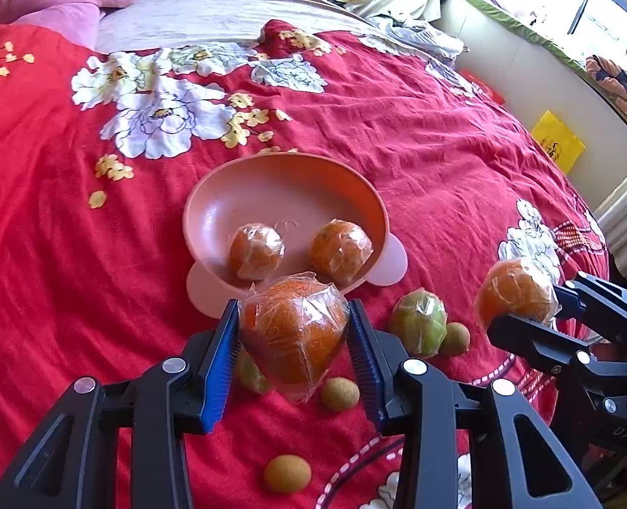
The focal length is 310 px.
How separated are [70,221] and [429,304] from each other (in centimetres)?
28.3

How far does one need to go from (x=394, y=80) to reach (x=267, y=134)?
0.29m

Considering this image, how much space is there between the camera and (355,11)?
4.022 feet

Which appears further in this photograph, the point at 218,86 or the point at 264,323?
the point at 218,86

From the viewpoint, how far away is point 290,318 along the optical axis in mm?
97

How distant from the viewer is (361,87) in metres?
0.39

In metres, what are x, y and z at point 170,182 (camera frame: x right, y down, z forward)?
(-0.121, -0.060, 0.234)

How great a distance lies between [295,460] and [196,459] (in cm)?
5.9

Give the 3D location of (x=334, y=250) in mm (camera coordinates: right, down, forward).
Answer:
(14, -3, 205)

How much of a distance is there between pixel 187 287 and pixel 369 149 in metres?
0.23

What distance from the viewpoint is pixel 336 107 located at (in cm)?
33.0

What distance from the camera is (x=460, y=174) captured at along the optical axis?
0.33m

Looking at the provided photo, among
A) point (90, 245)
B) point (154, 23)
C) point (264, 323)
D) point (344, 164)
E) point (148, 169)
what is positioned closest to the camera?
point (264, 323)

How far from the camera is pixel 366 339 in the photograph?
9.6 cm

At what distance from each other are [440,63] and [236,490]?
0.72 meters

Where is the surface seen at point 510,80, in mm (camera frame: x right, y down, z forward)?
(1149, -957, 1263)

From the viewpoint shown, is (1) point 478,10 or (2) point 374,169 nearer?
(2) point 374,169

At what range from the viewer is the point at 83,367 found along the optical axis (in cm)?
15.0

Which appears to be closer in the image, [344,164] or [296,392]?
[296,392]

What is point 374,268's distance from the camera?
0.22m

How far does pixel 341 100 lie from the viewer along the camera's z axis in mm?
348

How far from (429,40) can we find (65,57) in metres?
1.49

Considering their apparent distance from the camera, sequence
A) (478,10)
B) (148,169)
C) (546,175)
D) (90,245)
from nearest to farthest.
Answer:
(90,245) → (148,169) → (546,175) → (478,10)
